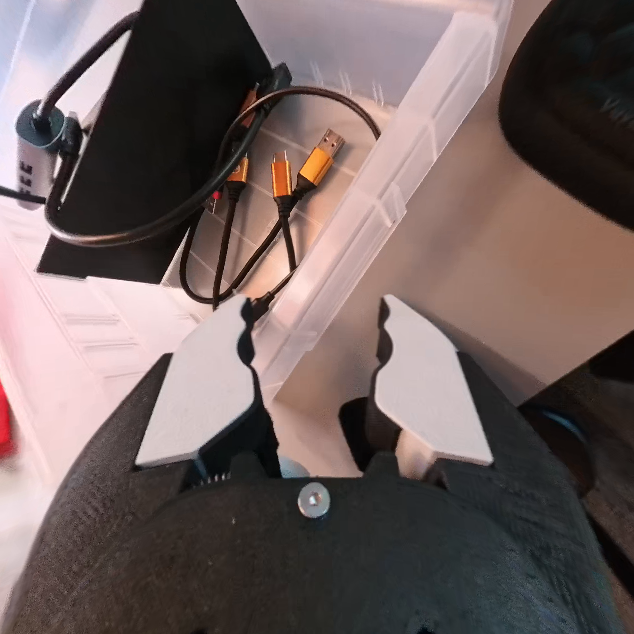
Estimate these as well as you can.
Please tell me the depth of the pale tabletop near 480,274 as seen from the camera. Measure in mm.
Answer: Somewhere near 127 mm.
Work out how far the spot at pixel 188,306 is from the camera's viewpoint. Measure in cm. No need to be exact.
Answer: It's about 21 cm away.
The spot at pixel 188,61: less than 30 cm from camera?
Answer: Yes
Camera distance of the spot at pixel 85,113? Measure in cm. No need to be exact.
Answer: I'd say 30 cm.
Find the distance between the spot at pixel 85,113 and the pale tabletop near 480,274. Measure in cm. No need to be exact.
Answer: The distance is about 44 cm.
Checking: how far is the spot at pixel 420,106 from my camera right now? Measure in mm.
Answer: I'd estimate 97 mm.
